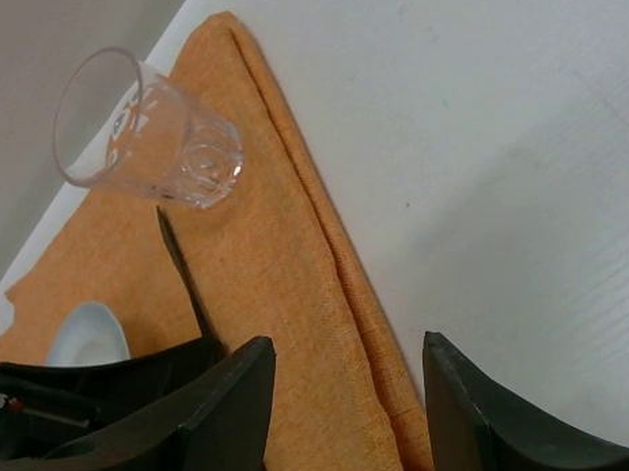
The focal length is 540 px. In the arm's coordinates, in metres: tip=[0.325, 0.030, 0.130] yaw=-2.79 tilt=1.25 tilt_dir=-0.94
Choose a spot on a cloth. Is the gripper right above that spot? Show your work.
Cloth: at (277, 273)
Where the gripper would land: (516, 372)
Offset right in the picture ~ -0.137 m
Offset up in the picture ~ 0.066 m
Picture right, in the arm's axes = (cos(yaw), sin(yaw)) = (cos(-2.79), sin(-2.79)) = (-0.939, -0.344)
Picture up, in the arm's axes = (-sin(yaw), cos(yaw)) = (0.344, -0.939)
Move = offset right * picture right + offset up * picture up = -0.137 * (-0.939, -0.344) + 0.066 * (0.344, -0.939) = (0.151, -0.015) m
Target = tip + move = (0.325, 0.030) + (0.151, -0.015) = (0.476, 0.015) m
Length of the move = sqrt(0.151**2 + (-0.015)**2) = 0.152 m
Lined up (within 0.02 m)? 0.152 >= 0.02, so no
